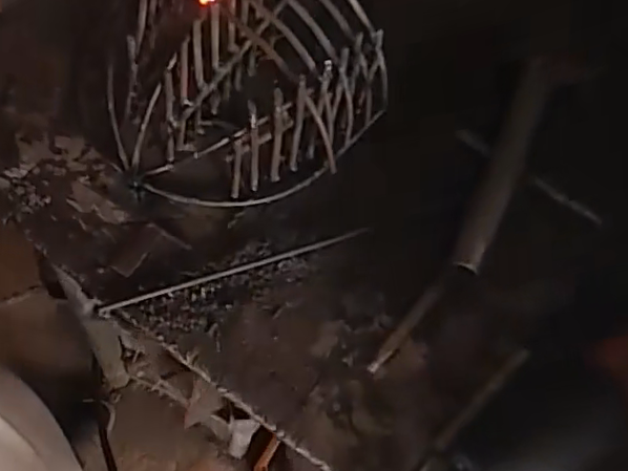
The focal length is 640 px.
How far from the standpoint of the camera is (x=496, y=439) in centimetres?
41.2

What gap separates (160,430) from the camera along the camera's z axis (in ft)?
4.076

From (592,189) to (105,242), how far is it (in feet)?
1.416

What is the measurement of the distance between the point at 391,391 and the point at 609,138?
32.2 centimetres

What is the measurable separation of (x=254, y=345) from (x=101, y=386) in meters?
0.887

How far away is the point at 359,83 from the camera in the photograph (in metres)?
0.521

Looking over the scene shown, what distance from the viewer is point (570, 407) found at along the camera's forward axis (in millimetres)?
417

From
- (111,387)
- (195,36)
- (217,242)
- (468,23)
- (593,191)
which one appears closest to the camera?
(195,36)

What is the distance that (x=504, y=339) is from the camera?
1.570 feet

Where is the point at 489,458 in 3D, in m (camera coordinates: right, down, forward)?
(0.105, 0.138, 0.400)

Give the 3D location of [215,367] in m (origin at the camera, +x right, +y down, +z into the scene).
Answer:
(-0.069, 0.092, 0.429)

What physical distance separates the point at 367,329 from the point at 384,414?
0.060 meters

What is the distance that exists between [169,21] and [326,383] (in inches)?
12.69

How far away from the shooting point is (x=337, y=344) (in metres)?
0.453

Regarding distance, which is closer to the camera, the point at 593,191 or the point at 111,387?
the point at 593,191

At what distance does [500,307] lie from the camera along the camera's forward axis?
0.486m

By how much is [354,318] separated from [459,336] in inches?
2.98

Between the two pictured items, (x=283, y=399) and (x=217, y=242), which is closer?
(x=283, y=399)

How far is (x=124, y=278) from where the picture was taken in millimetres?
437

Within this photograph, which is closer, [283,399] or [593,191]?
[283,399]

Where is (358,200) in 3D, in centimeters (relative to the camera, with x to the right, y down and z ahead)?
(3.2, -2.6, 50.2)

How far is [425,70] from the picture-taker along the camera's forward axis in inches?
37.06

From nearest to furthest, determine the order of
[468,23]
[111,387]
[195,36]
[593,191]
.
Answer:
[195,36] < [593,191] < [468,23] < [111,387]
